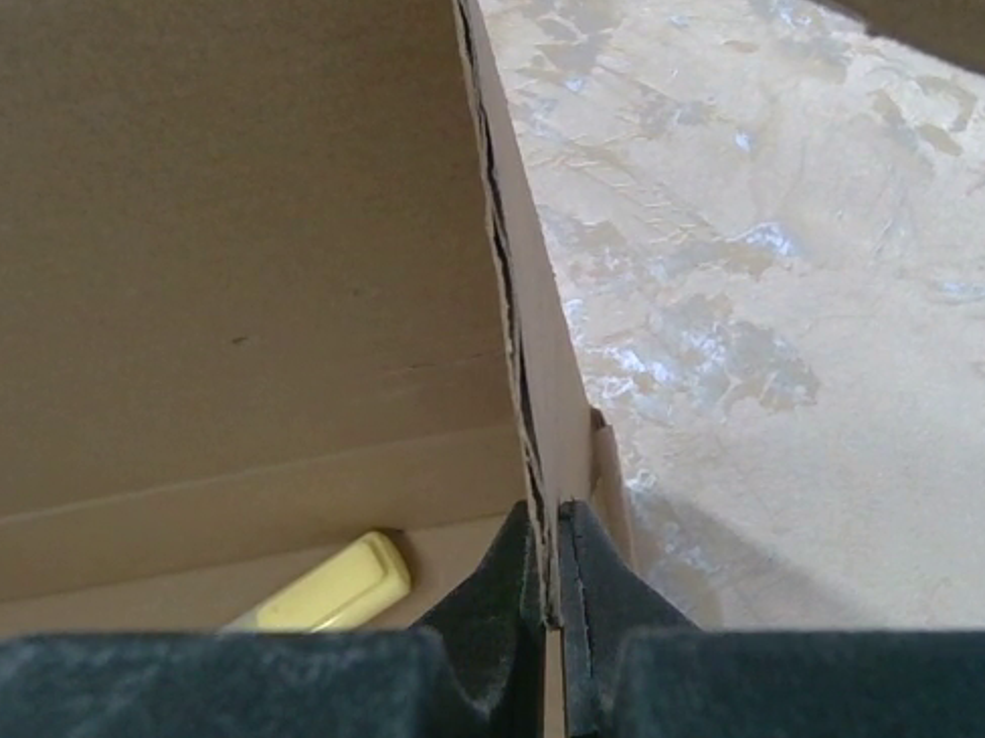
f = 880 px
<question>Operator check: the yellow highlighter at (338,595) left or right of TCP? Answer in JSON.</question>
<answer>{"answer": "left"}</answer>
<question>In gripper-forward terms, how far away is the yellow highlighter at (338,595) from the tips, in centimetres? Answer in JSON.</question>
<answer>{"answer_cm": 4.4}</answer>
